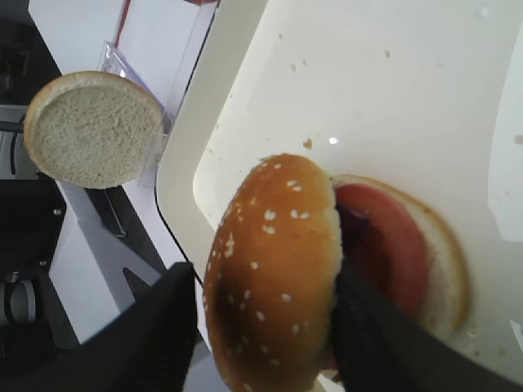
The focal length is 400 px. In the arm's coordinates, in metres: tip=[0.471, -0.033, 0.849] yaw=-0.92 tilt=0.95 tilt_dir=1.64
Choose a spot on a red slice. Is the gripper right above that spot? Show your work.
Red slice: at (385, 244)
Going straight down, the gripper lands at: (263, 294)
Gap right in the image ≈ 0.011 m
Gap up in the image ≈ 0.013 m
Image right, in the arm's axes = (cos(yaw), sin(yaw)) = (cos(-0.92), sin(-0.92)) = (0.606, -0.796)
Image up, in the arm's axes = (-sin(yaw), cos(yaw)) = (0.796, 0.606)
Move = gap right × image right + gap up × image up = 0.011 × (0.606, -0.796) + 0.013 × (0.796, 0.606) = (0.017, -0.001) m
Goal = tip + move = (0.471, -0.033) + (0.017, -0.001) = (0.488, -0.034) m
Length of the move = √(0.017² + (-0.001)²) = 0.017 m
Lined up (within 0.02 m)? 0.017 < 0.02, so yes
